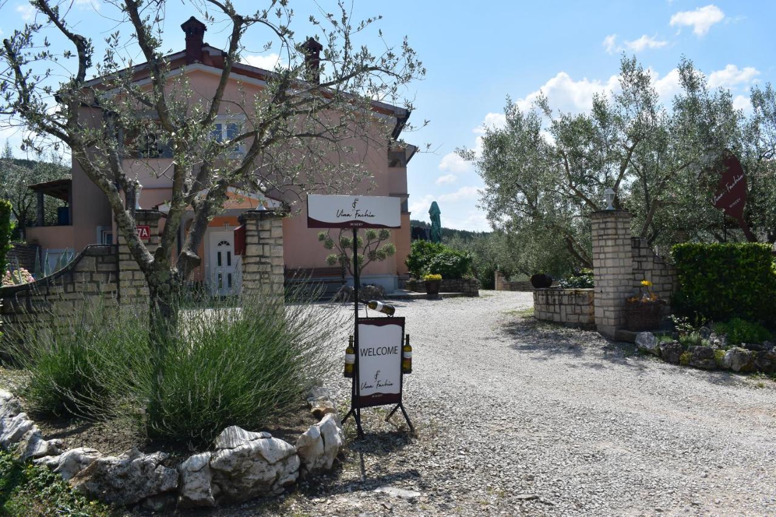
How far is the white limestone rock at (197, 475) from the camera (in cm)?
397.7
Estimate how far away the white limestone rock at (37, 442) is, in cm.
445.7
